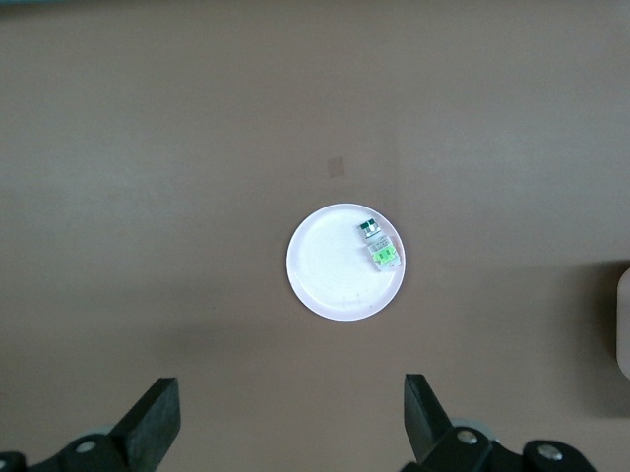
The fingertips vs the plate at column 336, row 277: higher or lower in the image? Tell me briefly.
The fingertips are lower in the image.
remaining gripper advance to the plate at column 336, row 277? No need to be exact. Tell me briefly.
About 44 cm.
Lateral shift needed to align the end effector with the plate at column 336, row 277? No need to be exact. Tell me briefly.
Best guess: 4 cm right.
